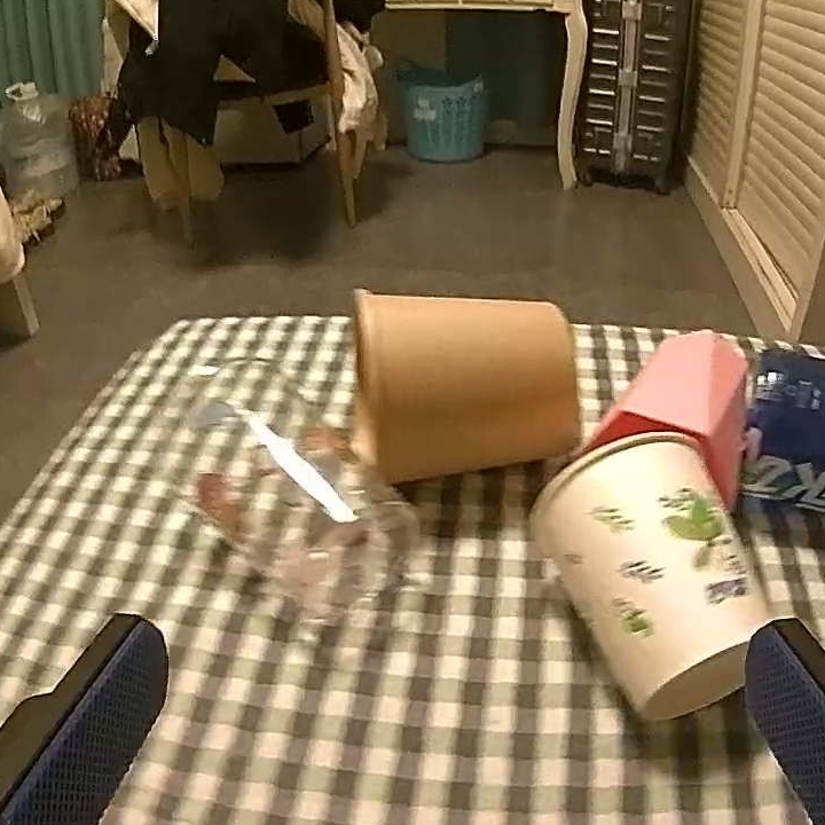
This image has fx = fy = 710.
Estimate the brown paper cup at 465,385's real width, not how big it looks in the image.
8.9 cm

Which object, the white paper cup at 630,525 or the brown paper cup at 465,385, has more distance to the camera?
the brown paper cup

